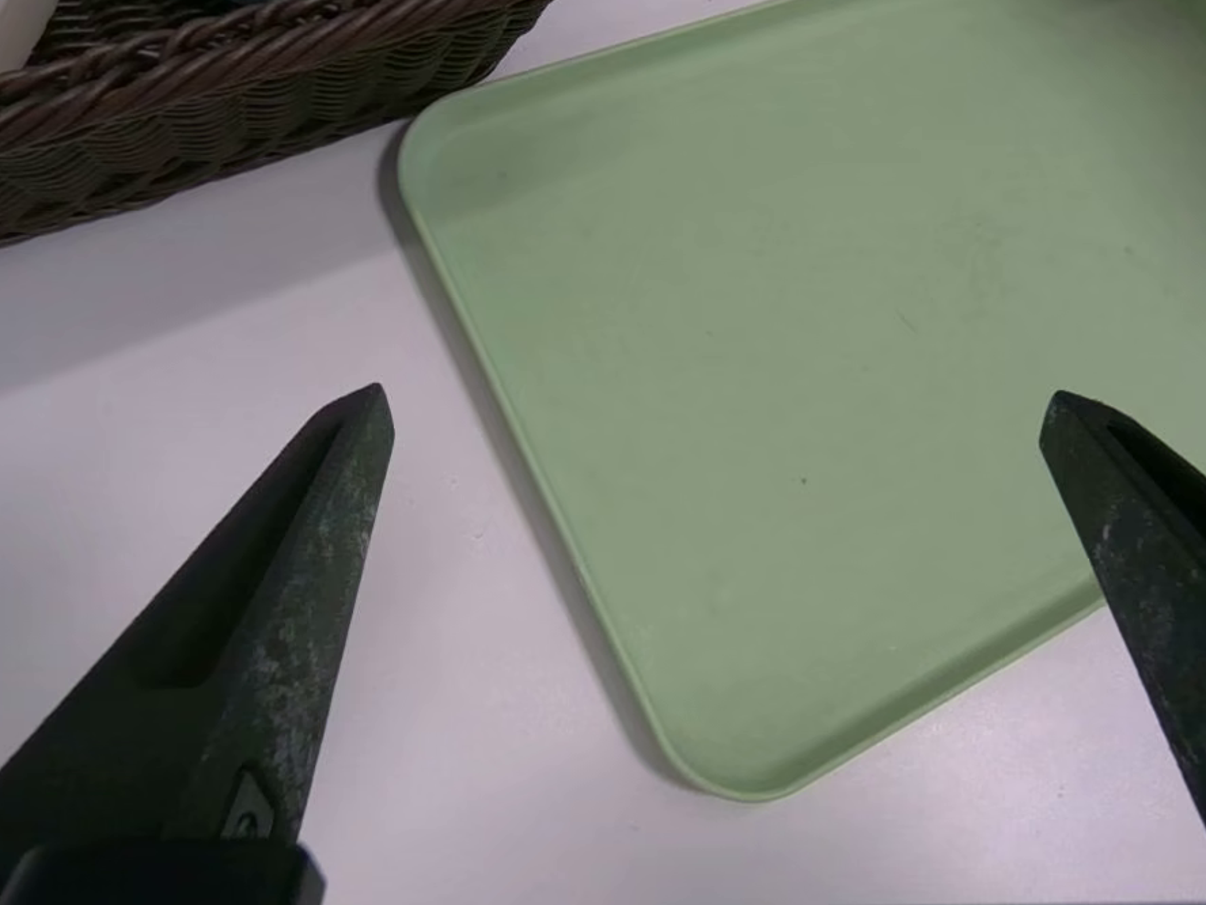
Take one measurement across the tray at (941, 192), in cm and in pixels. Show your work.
Real size ≈ 27.0 cm
Edge pixels: (735, 15), (1089, 606)
Apparent size = √((1089 − 735)² + (606 − 15)²) = 689 px
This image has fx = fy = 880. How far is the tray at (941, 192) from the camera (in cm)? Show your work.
Depth = focal length × real size / apparent size = 880 × 27.0 / 689 = 34.5 cm
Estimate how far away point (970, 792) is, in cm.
29.5
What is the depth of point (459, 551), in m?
0.289
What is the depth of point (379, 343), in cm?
30.3
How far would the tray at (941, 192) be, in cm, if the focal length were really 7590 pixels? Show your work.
Depth = focal length × real size / apparent size = 7590 × 27.0 / 689 = 297.4 cm
